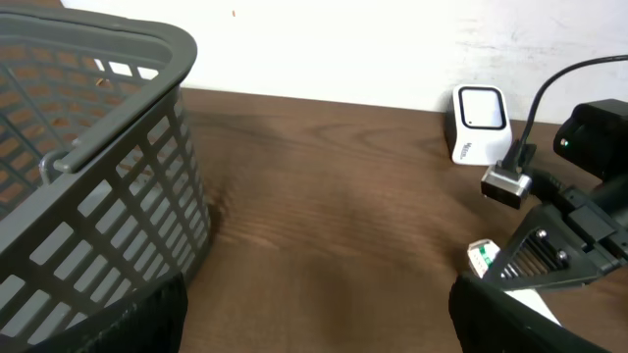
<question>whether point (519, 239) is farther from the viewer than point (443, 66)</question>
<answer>no</answer>
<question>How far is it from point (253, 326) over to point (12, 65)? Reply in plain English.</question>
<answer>I get 39.4 centimeters.</answer>
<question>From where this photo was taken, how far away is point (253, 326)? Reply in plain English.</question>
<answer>37.5 centimeters from the camera.</answer>
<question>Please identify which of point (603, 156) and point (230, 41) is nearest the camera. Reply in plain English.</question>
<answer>The nearer one is point (603, 156).</answer>
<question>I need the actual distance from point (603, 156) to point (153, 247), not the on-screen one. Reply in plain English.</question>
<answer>Somewhere around 42.4 centimeters.</answer>
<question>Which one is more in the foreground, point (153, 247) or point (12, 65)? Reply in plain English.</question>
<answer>Looks like point (153, 247).</answer>
